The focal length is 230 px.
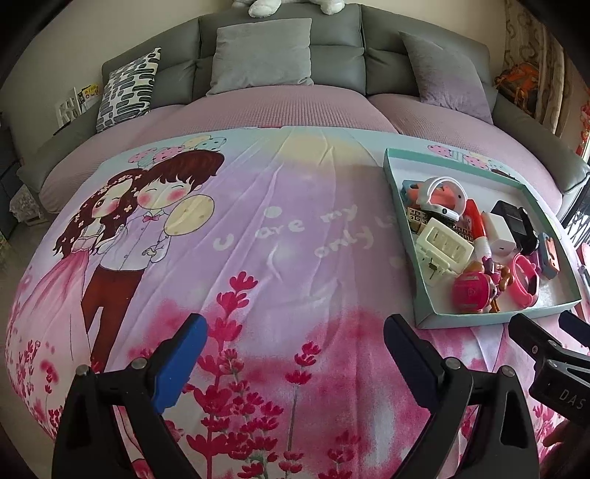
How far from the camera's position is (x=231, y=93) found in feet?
2.04

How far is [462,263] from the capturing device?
0.15 m

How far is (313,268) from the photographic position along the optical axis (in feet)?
0.63

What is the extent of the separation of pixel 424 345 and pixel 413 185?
0.691ft

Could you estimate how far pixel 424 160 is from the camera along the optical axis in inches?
10.20

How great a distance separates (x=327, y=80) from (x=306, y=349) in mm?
972

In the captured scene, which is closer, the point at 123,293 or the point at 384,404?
the point at 384,404

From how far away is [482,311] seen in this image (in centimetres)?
13.6

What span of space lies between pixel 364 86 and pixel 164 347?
1.08 metres

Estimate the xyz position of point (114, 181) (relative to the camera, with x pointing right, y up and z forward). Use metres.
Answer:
(-0.327, 0.132, 0.299)

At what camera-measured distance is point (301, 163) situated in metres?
0.29

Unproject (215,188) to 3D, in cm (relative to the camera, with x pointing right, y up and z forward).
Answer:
(-9.8, 8.1, 26.4)

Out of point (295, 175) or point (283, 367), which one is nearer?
point (283, 367)

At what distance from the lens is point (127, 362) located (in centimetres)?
13.5

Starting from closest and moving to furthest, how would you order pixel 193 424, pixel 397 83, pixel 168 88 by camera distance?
pixel 193 424
pixel 397 83
pixel 168 88

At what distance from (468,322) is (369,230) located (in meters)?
0.13

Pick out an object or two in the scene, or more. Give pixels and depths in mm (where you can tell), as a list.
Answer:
- sofa (280, 43)
- printed cloth (288, 236): 215 mm

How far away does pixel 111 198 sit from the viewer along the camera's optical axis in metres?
0.27
